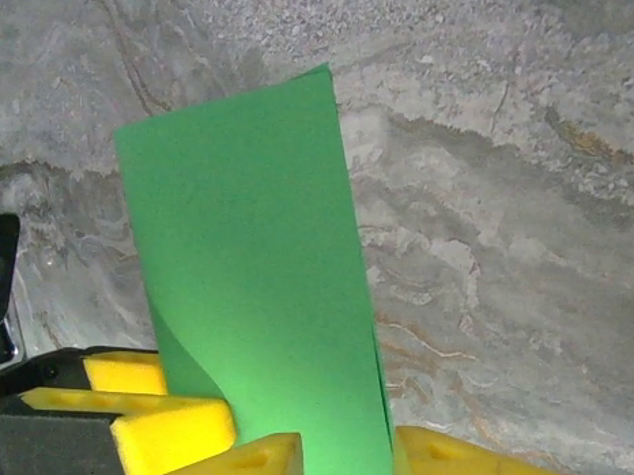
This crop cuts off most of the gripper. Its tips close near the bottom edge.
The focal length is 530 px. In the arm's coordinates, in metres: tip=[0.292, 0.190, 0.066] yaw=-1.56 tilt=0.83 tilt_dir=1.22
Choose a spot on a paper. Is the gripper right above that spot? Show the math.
Paper: at (237, 184)
Spot straight below the gripper: (498, 371)
Error right in the picture ≈ -0.081 m
Error up in the picture ≈ 0.044 m
Picture right, in the arm's axes = (cos(yaw), sin(yaw)) = (cos(-1.56), sin(-1.56)) = (0.011, -1.000)
Picture up, in the arm's axes = (-sin(yaw), cos(yaw)) = (1.000, 0.011)
Move = error right * picture right + error up * picture up = -0.081 * (0.011, -1.000) + 0.044 * (1.000, 0.011) = (0.043, 0.081) m
Target = tip + move = (0.292, 0.190) + (0.043, 0.081) = (0.335, 0.271) m
Length of the move = sqrt(0.043^2 + 0.081^2) = 0.092 m
Lined up (within 0.02 m)? 0.092 >= 0.02, so no
